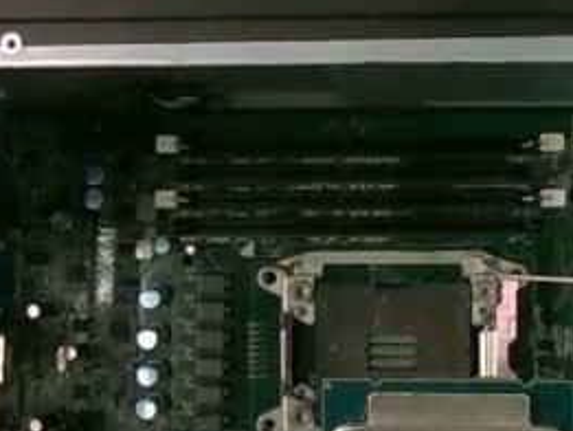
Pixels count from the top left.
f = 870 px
true distance the spot at (312, 139) to the spot at (466, 311) - 8.8 centimeters
depth of the spot at (422, 253) - 33.0 centimeters
sensor-to-spot at (466, 311) distance - 32.4 centimeters
more distant: the spot at (167, 25) or the spot at (446, 152) - the spot at (446, 152)
camera range to the spot at (321, 357) - 33.3 centimeters
